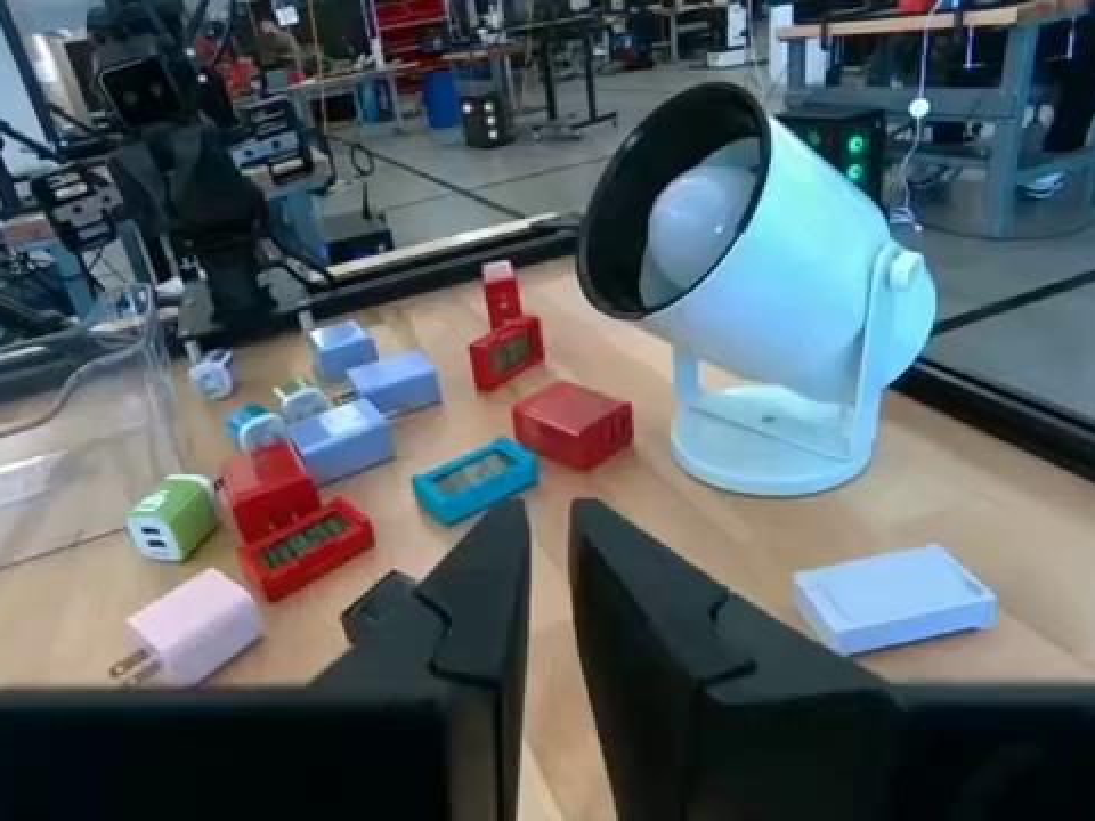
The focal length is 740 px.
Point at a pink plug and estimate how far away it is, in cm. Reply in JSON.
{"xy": [190, 628], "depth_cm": 31.4}
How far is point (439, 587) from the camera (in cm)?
7.6
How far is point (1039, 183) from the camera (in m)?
3.11
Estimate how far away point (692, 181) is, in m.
0.35
